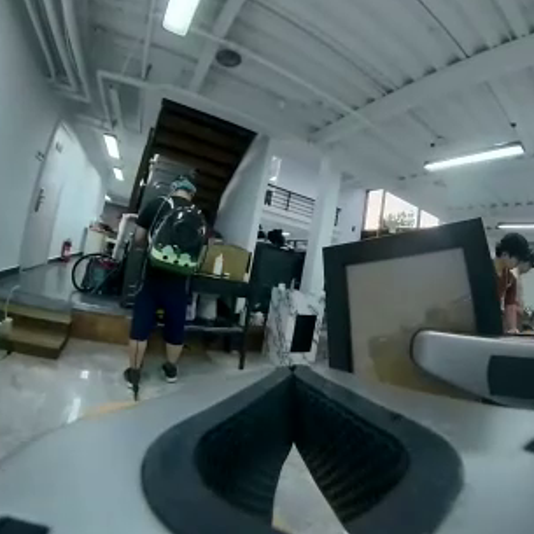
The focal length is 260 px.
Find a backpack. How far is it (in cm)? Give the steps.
Pixel: (179, 237)
Opposite edges: (153, 229), (203, 245)
Apparent size = √((203 − 153)² + (245 − 229)²) = 52 px
True size ≈ 33.0 cm
Depth = focal length × true size / apparent size = 260 × 33.0 / 52 = 165.0 cm
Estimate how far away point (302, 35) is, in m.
1.783
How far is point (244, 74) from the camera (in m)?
2.413
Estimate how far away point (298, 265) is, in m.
3.444
